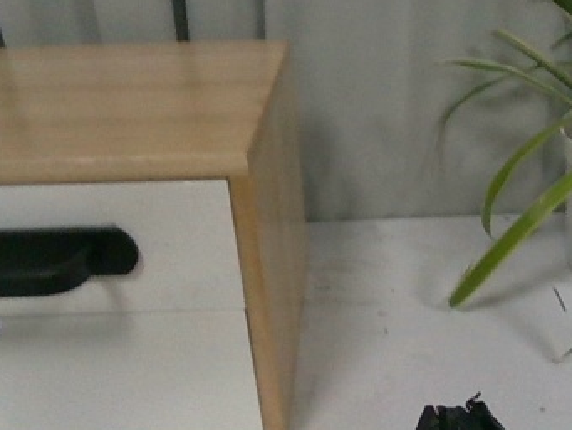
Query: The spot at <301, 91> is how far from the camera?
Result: 25 inches
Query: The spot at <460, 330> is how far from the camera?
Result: 21 inches
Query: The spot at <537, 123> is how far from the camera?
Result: 25 inches
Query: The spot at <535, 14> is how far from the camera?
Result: 23 inches
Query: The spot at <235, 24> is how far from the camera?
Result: 24 inches
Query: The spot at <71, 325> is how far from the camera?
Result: 15 inches
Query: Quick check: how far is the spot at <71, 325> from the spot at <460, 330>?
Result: 12 inches
